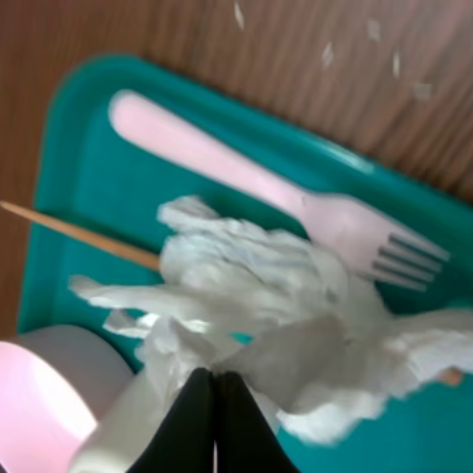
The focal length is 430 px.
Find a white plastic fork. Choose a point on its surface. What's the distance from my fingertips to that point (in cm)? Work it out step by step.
Where the fingertips would meet: pixel (212, 388), depth ≈ 9.5 cm
White plastic fork: pixel (348, 227), depth ≈ 16.1 cm
Ahead = object depth − fingertip depth = 16.1 − 9.5 = 6.6 cm
Right of the fingertips ≈ 5.1 cm
Down from the fingertips ≈ -3.8 cm
Straight-line distance = √(ahead² + right² + down²) = √(6.6² + 5.1² + (-3.8)²) = 9.2 cm
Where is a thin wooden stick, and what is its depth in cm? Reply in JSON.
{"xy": [88, 237], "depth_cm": 22.0}
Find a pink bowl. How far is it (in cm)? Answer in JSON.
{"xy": [15, 389], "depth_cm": 27.8}
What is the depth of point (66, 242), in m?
0.250
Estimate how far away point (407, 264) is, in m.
0.163
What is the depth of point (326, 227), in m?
0.166
